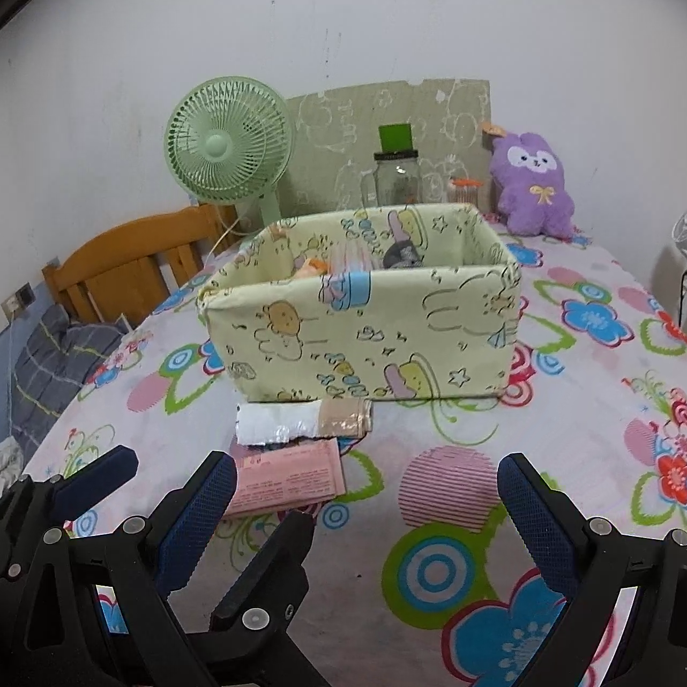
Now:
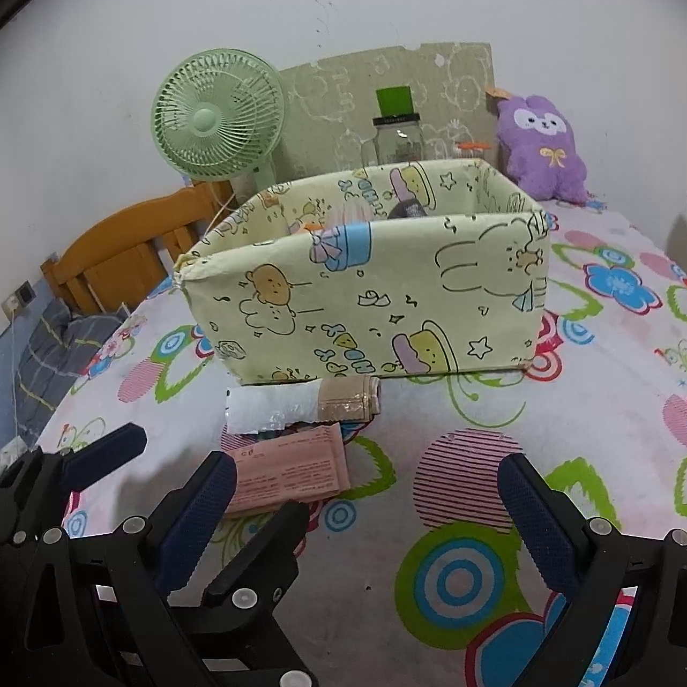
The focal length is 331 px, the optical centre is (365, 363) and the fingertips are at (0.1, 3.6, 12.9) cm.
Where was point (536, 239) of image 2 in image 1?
[508, 287]
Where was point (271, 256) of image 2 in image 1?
[285, 294]
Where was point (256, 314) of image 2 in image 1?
[269, 342]
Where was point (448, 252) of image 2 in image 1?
[433, 298]
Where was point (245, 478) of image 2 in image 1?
[252, 483]
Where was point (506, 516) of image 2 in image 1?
[478, 518]
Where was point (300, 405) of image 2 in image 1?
[303, 422]
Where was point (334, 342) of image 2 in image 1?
[334, 368]
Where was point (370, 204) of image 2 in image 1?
[368, 243]
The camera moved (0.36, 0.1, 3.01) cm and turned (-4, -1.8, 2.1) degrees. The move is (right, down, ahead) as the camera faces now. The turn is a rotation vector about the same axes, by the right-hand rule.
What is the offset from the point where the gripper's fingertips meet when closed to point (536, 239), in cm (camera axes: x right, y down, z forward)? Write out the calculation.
Match in image 1: (508, 287)
Lens distortion: too large to triangulate
Depth by eye ~ 12.4 cm
Right of the camera ~ 7.5 cm
Down from the camera ~ -5.5 cm
Offset = (right, down, depth) - fingertips = (7.5, -5.5, 12.4) - (0.1, 3.6, 12.9) = (7.4, -9.1, -0.5) cm
Between the fingers? no
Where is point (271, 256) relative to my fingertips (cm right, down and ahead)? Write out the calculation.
Match in image 1: (285, 294)
Lens distortion: too large to triangulate
Depth by eye ~ 14.0 cm
Right of the camera ~ -4.3 cm
Down from the camera ~ -4.8 cm
Offset = (right, down, depth) - fingertips = (-4.3, -4.8, 14.0) - (0.1, 3.6, 12.9) = (-4.4, -8.4, 1.1) cm
Between the fingers? no
